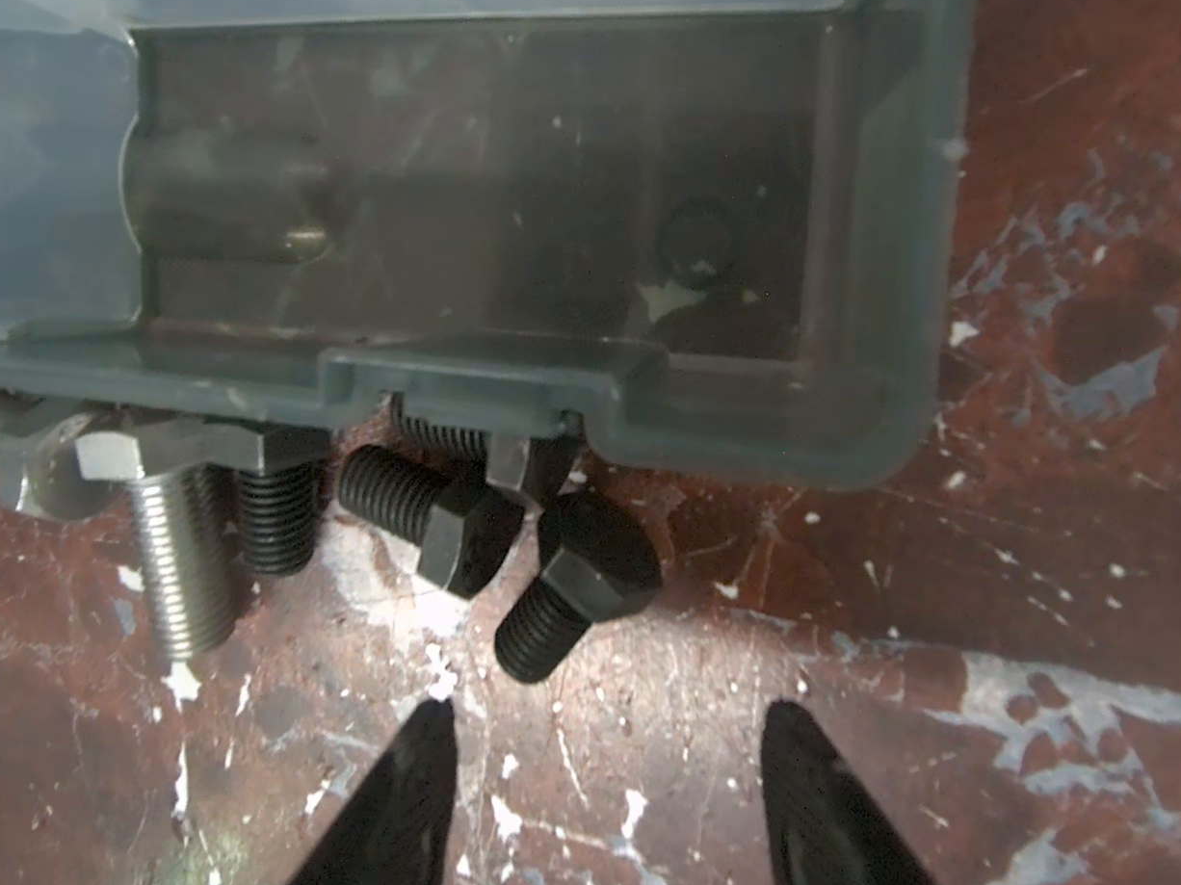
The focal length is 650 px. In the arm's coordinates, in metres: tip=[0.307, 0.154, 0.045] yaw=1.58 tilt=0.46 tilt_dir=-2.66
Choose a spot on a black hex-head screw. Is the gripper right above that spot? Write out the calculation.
Black hex-head screw: pixel (601, 574)
Where the gripper would land: (635, 614)
Gap right in the image ≈ -0.002 m
Gap up in the image ≈ 0.016 m
Image right, in the arm's axes = (cos(yaw), sin(yaw)) = (cos(1.58), sin(1.58)) = (-0.009, 1.000)
Image up, in the arm's axes = (-sin(yaw), cos(yaw)) = (-1.000, -0.009)
Move = gap right * image right + gap up * image up = -0.002 * (-0.009, 1.000) + 0.016 * (-1.000, -0.009) = (-0.016, -0.002) m
Goal = tip + move = (0.307, 0.154) + (-0.016, -0.002) = (0.291, 0.152) m
Length of the move = sqrt((-0.016)^2 + (-0.002)^2) = 0.016 m
Lined up (within 0.02 m)? 0.016 < 0.02, so yes
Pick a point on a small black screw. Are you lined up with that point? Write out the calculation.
Small black screw: pixel (274, 493)
Where the gripper would land: (635, 614)
Gap right in the image ≈ -0.070 m
Gap up in the image ≈ 0.024 m
Image right, in the arm's axes = (cos(yaw), sin(yaw)) = (cos(1.58), sin(1.58)) = (-0.009, 1.000)
Image up, in the arm's axes = (-sin(yaw), cos(yaw)) = (-1.000, -0.009)
Move = gap right * image right + gap up * image up = -0.070 * (-0.009, 1.000) + 0.024 * (-1.000, -0.009) = (-0.023, -0.070) m
Goal = tip + move = (0.307, 0.154) + (-0.023, -0.070) = (0.284, 0.084) m
Length of the move = sqrt((-0.023)^2 + (-0.070)^2) = 0.074 m
Lined up (within 0.02 m)? 0.074 >= 0.02, so no
